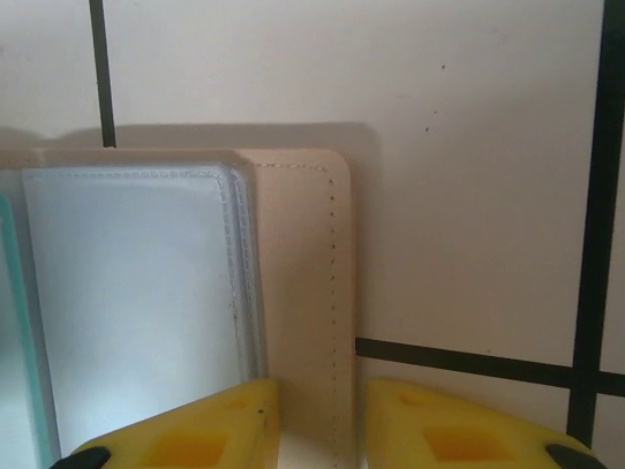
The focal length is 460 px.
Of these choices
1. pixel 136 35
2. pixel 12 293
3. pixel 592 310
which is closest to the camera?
pixel 592 310

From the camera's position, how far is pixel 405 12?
0.246 ft

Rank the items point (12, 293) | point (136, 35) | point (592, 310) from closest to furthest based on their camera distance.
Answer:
point (592, 310)
point (136, 35)
point (12, 293)

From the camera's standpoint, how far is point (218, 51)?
9.0cm

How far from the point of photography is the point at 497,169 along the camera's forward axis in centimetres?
7.4

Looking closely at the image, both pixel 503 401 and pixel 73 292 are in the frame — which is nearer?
pixel 503 401

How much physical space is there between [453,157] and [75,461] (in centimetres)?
7.3

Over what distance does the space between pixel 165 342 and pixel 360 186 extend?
0.056m

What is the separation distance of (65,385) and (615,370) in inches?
4.80

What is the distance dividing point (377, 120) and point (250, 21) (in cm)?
3.1

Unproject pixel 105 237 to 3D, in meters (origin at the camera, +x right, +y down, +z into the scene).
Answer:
(-0.046, 0.001, 0.102)

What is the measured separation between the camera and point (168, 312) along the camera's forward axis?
9.9cm

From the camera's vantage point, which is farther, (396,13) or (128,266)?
(128,266)

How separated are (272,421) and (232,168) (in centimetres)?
4.8

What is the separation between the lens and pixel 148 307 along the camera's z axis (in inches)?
3.99

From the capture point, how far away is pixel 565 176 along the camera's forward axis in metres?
0.070

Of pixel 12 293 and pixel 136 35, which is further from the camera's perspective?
pixel 12 293

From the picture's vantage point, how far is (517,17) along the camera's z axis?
0.069 metres

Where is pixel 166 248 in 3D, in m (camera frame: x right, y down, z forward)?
(-0.031, 0.003, 0.096)

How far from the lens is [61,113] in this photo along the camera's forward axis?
0.109 metres

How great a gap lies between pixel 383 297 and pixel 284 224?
0.023 m

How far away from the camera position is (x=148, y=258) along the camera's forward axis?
0.099 m

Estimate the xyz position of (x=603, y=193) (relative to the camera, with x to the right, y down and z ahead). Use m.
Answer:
(0.044, -0.006, 0.069)
